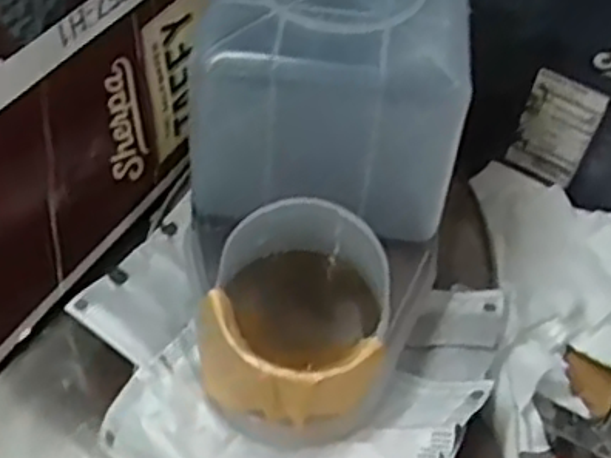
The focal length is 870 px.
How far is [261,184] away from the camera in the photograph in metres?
0.450

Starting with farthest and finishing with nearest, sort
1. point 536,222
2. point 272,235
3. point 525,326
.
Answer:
point 536,222 > point 525,326 > point 272,235

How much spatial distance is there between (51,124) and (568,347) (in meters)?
0.323

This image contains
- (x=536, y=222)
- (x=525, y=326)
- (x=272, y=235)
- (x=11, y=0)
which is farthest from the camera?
(x=536, y=222)

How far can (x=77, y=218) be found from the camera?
1.690 feet

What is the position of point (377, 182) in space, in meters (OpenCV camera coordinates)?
(0.036, -0.023, 0.440)

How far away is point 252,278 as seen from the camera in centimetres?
45.9

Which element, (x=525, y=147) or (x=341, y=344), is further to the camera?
(x=525, y=147)

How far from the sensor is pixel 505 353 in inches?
19.18

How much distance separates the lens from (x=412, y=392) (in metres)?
0.466

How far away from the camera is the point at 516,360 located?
0.484 metres

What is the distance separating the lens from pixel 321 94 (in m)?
0.405

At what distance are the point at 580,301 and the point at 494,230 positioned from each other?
0.223 ft

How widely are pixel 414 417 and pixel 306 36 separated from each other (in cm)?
19.7

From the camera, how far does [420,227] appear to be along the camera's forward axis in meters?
0.462

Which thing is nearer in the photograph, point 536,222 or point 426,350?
point 426,350

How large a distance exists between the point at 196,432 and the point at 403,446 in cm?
10.1

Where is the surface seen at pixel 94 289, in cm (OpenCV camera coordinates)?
(-11.6, 3.3, 47.9)

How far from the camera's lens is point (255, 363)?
0.402 metres

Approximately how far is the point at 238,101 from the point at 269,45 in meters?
0.031

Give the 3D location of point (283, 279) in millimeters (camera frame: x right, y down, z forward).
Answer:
(-12, 27, 470)

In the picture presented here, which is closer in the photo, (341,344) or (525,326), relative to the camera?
(341,344)

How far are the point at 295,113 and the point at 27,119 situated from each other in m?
0.142
